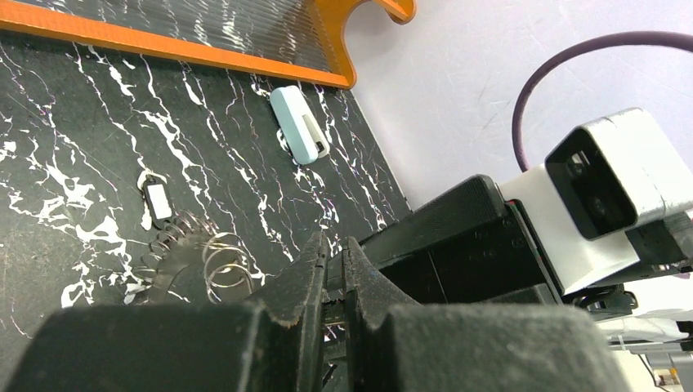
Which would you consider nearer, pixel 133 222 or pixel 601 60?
pixel 133 222

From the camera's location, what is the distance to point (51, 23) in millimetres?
265

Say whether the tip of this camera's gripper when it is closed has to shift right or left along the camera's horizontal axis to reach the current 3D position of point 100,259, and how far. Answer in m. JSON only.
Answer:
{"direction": "left", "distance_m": 0.176}

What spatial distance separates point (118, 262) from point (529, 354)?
30.6 cm

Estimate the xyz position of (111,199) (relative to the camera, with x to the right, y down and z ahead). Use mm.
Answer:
(-183, 0, 280)

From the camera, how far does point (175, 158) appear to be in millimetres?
336

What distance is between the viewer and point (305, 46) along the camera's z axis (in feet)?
1.90

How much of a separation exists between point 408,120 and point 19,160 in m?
0.57

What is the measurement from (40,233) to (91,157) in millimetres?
70

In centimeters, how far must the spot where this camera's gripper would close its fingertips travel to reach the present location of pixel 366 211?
42.0

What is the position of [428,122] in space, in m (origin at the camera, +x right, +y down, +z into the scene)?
(0.165, -0.143, 0.658)

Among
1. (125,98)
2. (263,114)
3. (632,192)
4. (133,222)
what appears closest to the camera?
(632,192)

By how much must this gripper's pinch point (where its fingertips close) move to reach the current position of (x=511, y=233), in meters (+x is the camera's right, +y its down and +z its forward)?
(0.081, -0.002, 0.012)

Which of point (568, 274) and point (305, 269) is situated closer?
point (305, 269)

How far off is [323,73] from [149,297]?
1.348 feet

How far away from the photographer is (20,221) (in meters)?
0.23

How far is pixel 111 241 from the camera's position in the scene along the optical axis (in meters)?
0.27

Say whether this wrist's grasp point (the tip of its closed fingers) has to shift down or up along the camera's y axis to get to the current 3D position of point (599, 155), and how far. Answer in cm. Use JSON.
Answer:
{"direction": "up", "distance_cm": 3.4}

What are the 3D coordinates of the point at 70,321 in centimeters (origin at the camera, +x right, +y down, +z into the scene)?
(-2.5, 1.1, 3.3)

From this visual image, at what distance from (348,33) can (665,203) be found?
2.109 feet

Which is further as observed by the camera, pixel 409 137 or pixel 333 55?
pixel 409 137

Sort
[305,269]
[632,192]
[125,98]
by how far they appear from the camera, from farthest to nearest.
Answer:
[125,98]
[632,192]
[305,269]

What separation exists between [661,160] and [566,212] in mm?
41

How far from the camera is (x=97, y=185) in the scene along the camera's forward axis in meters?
0.28

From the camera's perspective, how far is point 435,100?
2.094 feet

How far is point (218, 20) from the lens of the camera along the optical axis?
44.0 centimetres

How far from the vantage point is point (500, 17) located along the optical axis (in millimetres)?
548
